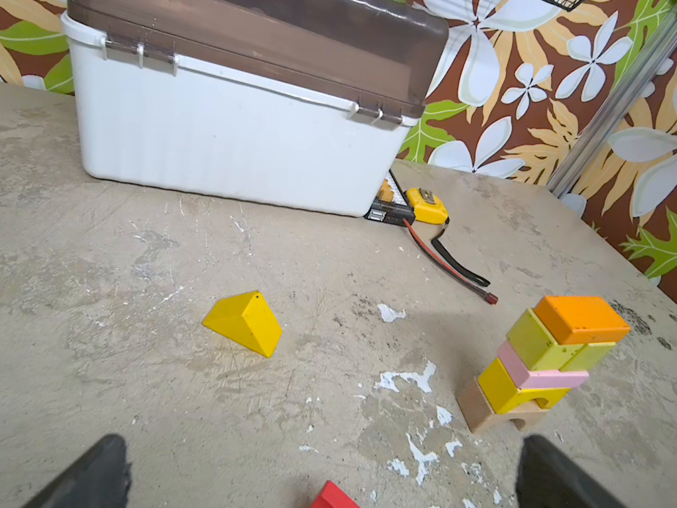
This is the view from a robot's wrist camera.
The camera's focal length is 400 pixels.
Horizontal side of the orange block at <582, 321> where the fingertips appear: left
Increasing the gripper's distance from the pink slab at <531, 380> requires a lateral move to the left.
